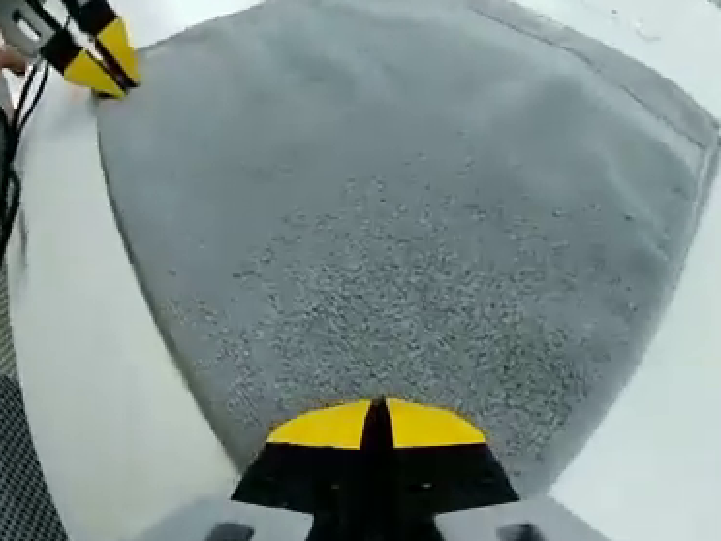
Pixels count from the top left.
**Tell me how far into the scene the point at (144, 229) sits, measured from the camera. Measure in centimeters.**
16.7 centimeters

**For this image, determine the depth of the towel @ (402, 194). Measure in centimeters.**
17.6 centimeters

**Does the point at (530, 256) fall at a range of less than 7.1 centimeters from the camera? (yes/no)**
no

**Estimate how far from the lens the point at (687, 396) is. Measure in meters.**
0.120 meters

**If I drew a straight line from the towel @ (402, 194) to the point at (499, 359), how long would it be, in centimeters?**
8.2 centimeters

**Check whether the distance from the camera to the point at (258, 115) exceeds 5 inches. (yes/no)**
yes

